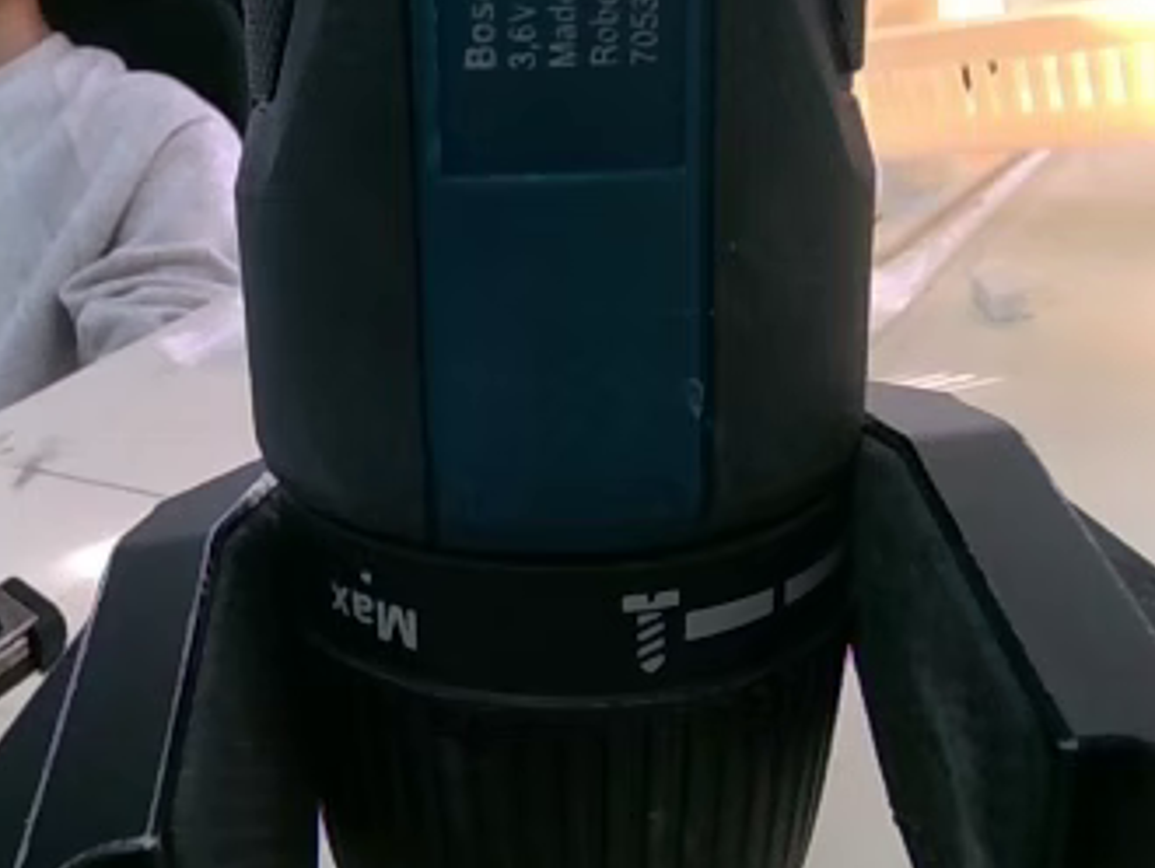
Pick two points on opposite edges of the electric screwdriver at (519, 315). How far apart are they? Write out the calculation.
True size ~ 3.4 cm
Edge pixels: (250, 315), (866, 315)
Apparent size = 866 - 250 = 616 px
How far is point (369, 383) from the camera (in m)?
0.074
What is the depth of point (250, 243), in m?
0.077
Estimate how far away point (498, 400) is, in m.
0.071
